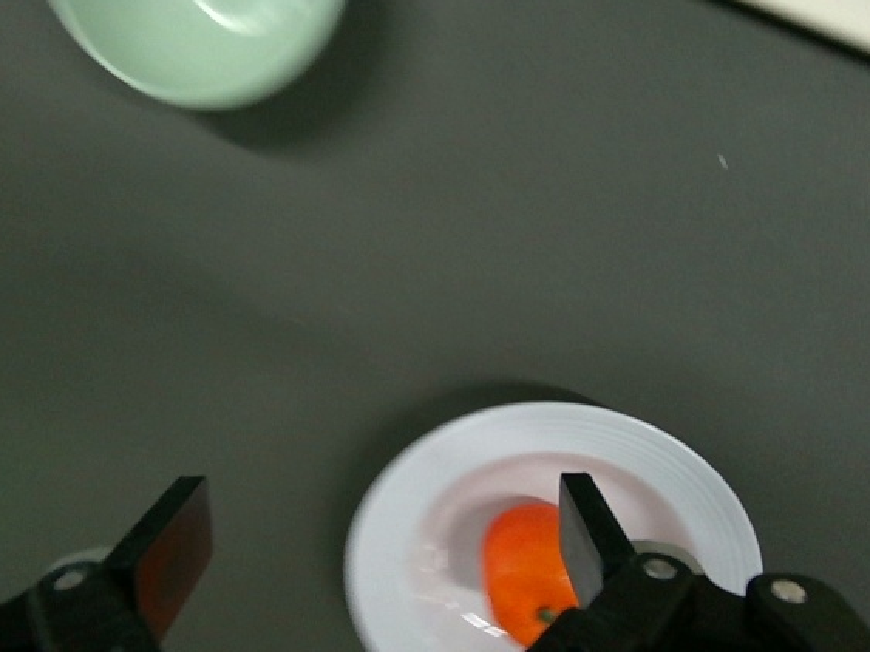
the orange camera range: 31.0 centimetres
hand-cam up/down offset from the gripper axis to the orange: down by 10.1 centimetres
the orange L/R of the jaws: right
